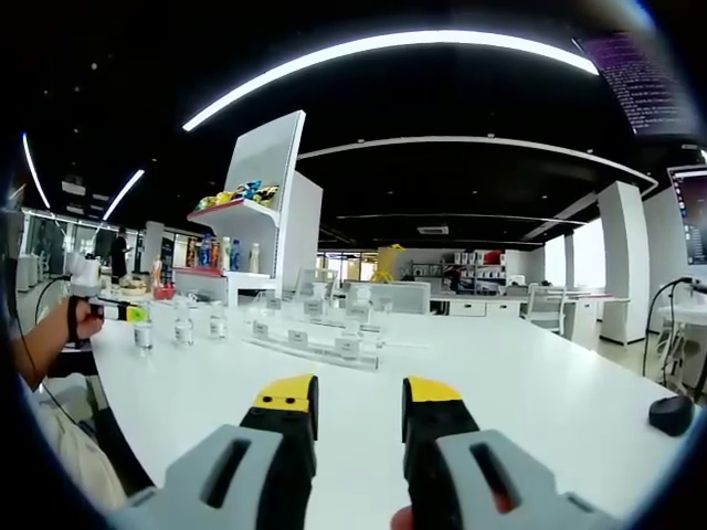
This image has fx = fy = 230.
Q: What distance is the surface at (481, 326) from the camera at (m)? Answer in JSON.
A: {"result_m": 0.85}
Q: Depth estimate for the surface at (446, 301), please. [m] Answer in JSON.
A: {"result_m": 2.46}
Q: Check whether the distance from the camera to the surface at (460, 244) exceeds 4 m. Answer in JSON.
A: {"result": true}
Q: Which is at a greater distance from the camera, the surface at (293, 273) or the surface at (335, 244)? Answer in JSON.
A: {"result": "surface at (335, 244)"}
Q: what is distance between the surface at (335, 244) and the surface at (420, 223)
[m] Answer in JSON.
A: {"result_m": 2.11}
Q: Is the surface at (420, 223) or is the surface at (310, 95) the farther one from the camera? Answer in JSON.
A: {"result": "surface at (420, 223)"}
